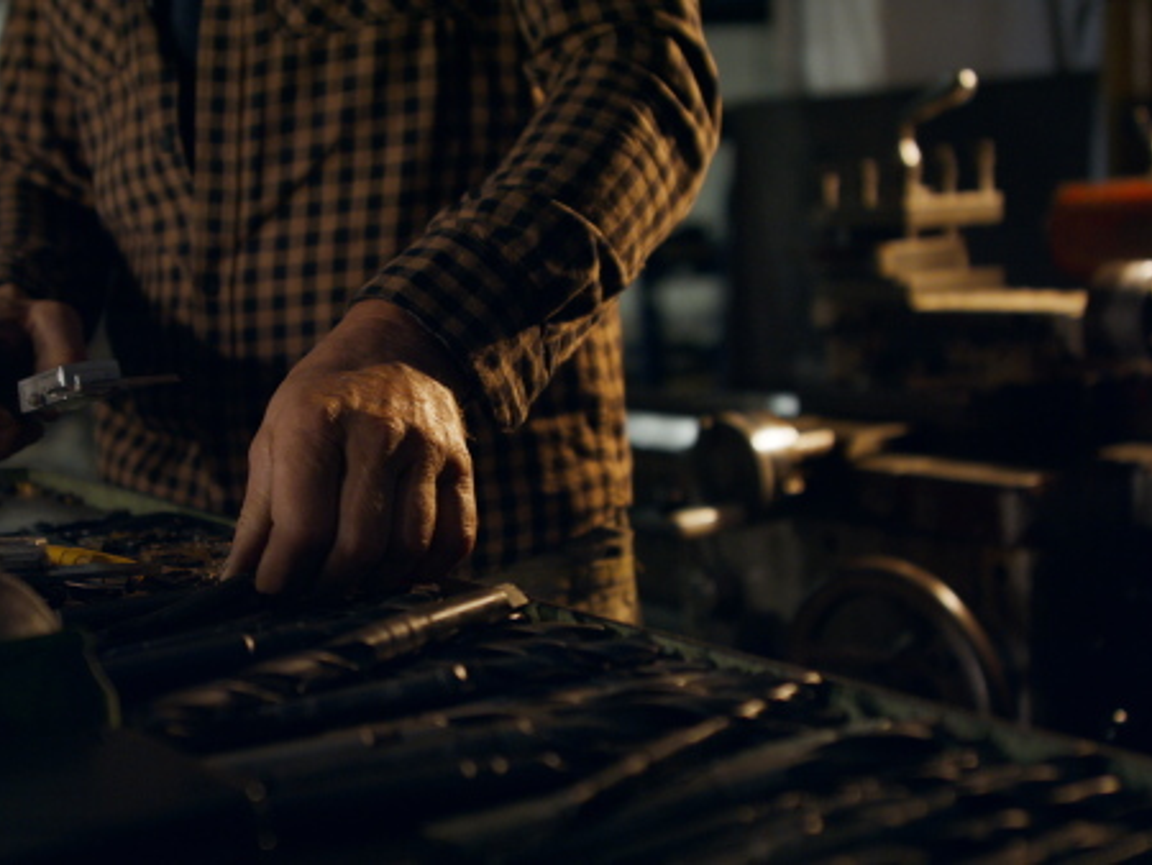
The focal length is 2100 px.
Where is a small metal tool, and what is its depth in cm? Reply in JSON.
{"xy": [78, 385], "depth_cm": 107.0}
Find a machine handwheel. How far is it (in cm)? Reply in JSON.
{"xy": [899, 635], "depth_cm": 168.1}
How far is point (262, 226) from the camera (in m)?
1.321
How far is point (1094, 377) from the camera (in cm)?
174.7
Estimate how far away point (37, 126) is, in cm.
151.7
